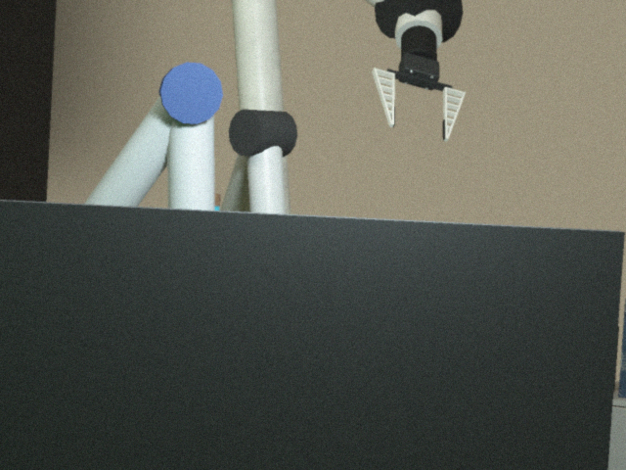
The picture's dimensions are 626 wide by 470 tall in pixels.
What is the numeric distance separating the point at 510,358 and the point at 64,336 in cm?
48.3

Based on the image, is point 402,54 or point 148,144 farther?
point 402,54

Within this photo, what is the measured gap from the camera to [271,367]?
193.6 cm

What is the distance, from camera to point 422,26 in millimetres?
2866

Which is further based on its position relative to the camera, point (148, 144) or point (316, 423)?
point (148, 144)

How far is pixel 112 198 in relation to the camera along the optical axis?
2543mm

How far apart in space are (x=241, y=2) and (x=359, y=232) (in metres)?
1.136

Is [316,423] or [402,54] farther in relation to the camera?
[402,54]

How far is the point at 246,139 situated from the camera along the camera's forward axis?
2653 mm

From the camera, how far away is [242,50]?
299.2 centimetres

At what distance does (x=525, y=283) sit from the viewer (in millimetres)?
1973

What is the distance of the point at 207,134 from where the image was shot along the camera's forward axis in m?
2.504

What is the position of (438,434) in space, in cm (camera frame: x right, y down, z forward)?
(13.7, 21.7, 197.1)

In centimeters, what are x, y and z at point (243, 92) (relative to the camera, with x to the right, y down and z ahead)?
(-11.5, -23.5, 299.1)

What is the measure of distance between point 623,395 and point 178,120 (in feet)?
4.422

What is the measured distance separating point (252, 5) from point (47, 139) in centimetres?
496.2

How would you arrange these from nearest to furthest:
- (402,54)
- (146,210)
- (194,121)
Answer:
(146,210), (194,121), (402,54)

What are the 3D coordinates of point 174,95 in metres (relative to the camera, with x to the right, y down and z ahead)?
(-0.189, -0.190, 2.472)

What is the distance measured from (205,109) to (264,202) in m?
0.227

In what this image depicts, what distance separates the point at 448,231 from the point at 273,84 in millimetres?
1081

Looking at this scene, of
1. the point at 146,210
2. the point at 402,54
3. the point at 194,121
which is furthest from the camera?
the point at 402,54

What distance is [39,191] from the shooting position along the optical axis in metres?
7.815

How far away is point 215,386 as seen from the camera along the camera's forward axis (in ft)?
6.326
